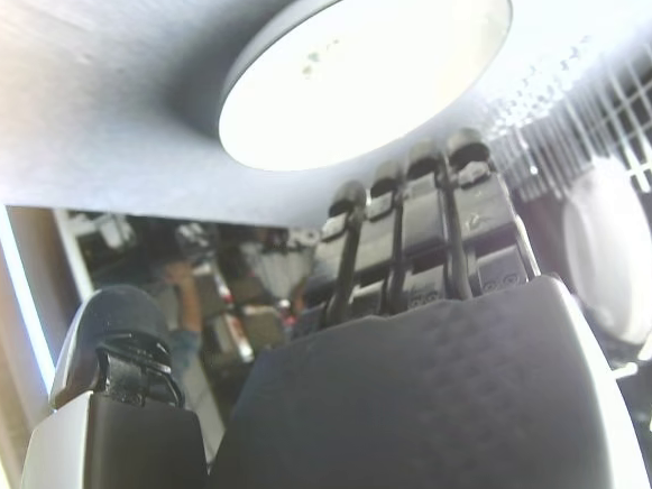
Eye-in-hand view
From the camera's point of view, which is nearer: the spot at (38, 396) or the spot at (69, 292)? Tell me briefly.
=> That's the spot at (38, 396).
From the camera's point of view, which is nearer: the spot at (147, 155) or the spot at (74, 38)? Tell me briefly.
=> That's the spot at (74, 38).
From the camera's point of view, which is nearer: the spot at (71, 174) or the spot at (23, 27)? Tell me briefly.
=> That's the spot at (23, 27).
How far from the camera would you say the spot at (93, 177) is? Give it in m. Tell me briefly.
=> The depth is 0.265 m.
